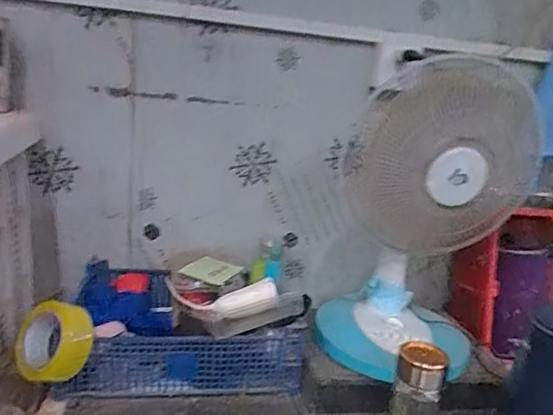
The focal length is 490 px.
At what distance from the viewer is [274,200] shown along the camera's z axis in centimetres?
100.2

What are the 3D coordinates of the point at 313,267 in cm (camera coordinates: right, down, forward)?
(8.0, 12.8, 104.4)

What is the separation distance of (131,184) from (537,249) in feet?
2.633

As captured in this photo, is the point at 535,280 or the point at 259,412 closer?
the point at 259,412

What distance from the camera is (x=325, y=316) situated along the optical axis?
930 mm

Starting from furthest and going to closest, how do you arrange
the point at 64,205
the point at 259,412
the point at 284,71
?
1. the point at 64,205
2. the point at 284,71
3. the point at 259,412

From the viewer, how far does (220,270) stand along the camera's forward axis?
2.931ft

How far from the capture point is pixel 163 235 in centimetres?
100.8

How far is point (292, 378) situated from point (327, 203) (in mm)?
357

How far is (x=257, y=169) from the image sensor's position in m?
0.967

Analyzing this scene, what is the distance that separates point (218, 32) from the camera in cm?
78.9

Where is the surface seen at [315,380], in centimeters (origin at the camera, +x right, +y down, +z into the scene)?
(6.3, 28.0, 79.2)

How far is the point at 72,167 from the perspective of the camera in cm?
94.2

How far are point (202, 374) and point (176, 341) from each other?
71 mm

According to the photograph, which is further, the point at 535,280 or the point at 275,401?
the point at 535,280

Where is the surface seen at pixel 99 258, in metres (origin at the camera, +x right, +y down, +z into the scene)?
(-0.371, 0.107, 1.022)

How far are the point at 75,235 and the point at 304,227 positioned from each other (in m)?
0.474

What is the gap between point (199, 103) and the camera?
2.862 ft

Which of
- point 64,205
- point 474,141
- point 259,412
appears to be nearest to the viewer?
point 474,141

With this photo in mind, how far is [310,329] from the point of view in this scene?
79.1cm

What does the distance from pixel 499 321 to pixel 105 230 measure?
818 millimetres

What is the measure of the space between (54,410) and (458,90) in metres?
0.750

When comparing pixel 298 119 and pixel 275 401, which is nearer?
pixel 275 401
